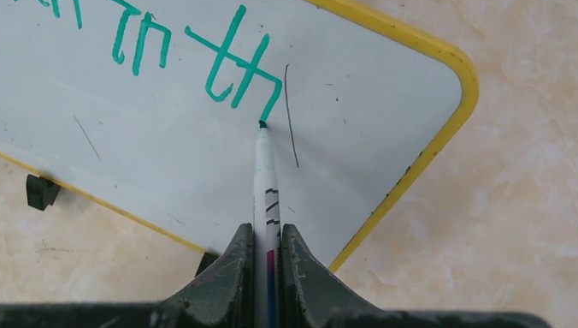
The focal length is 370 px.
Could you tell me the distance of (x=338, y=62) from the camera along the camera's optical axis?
0.146 m

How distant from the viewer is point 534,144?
319 mm

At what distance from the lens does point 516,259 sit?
313 millimetres

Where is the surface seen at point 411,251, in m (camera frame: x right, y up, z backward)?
(0.104, -0.074, -0.312)

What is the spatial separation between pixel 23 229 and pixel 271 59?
28.4 cm

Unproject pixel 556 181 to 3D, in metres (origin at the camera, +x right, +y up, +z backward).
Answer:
(0.229, -0.016, -0.317)

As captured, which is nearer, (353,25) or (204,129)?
(353,25)

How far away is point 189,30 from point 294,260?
0.362 ft

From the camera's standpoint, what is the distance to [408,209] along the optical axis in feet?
1.028

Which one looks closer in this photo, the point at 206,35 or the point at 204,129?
the point at 206,35

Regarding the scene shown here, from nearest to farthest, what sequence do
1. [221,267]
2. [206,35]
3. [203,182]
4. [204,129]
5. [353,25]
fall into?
[221,267] → [353,25] → [206,35] → [204,129] → [203,182]

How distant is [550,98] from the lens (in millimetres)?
321

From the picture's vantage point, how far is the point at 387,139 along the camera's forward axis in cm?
16.1

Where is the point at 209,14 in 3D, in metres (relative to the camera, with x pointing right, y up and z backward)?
(-0.032, 0.060, -0.150)

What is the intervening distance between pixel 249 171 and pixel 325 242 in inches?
2.52

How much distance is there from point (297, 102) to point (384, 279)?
0.679 ft

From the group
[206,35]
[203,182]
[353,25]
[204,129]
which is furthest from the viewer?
[203,182]

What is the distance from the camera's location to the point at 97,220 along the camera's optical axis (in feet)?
1.007

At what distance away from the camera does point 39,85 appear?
0.212m

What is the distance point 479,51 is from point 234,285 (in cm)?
32.1

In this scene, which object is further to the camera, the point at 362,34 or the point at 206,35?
the point at 206,35

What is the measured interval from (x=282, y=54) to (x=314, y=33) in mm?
16

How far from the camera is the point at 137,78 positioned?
18.4 cm
